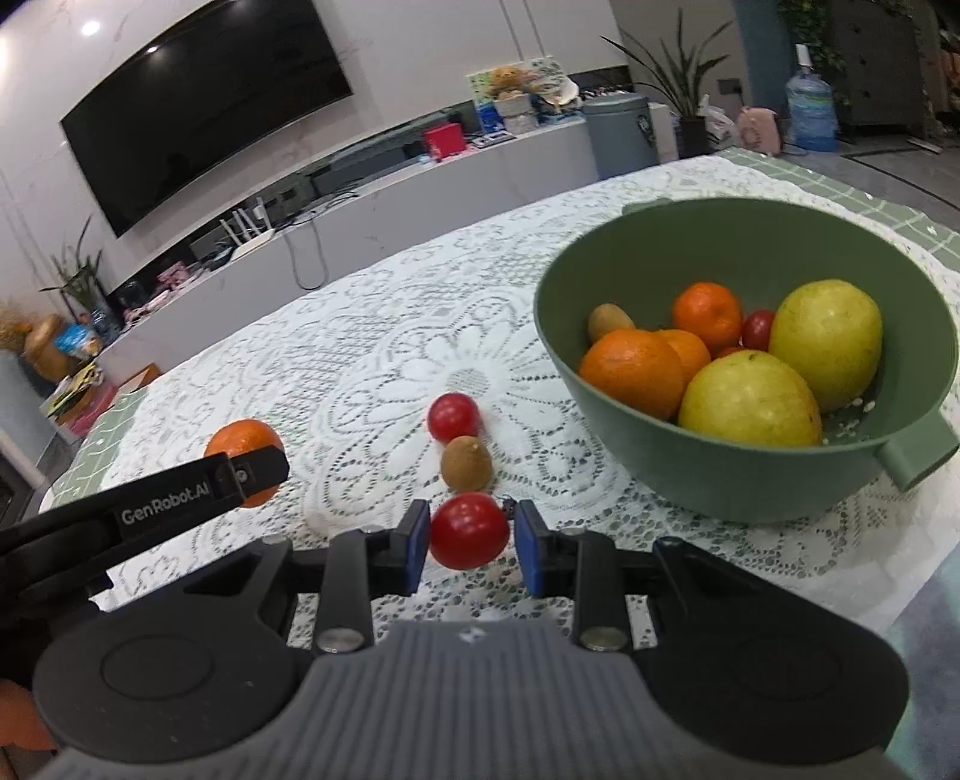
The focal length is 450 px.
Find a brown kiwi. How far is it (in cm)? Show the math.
Pixel: (467, 464)
Opposite edges: (440, 467), (491, 461)
Apparent span = √((491 - 440)² + (467 - 461)²) = 51 px
Real span ≈ 2.6 cm
Depth = focal length × real span / apparent span = 450 × 2.6 / 51 = 22.9 cm
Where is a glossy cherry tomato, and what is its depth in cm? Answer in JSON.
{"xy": [470, 531], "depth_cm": 13.5}
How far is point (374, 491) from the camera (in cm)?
25.8
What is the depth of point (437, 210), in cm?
159.6
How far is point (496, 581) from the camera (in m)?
0.19
